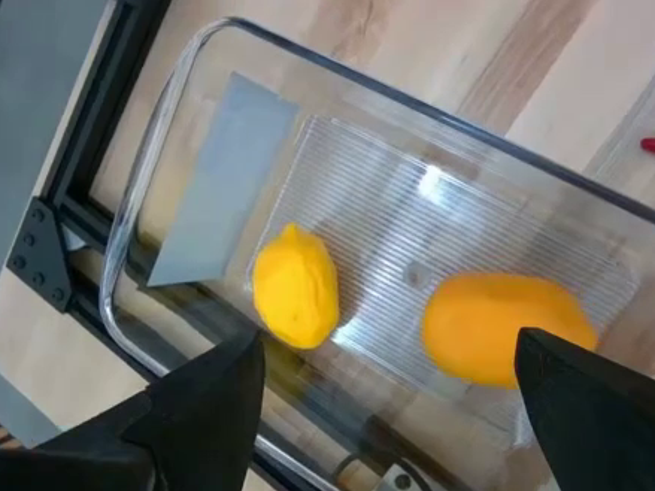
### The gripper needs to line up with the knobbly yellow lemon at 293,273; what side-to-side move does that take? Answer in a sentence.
To line the gripper up with the knobbly yellow lemon at 293,273, it needs to move 3.9 centimetres to the left.

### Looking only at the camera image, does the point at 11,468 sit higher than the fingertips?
No.

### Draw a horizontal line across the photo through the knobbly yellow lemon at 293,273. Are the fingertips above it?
No.

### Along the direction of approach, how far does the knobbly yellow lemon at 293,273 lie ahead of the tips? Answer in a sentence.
For the fingertips to be even with the knobbly yellow lemon at 293,273, the arm must advance 14.6 centimetres.

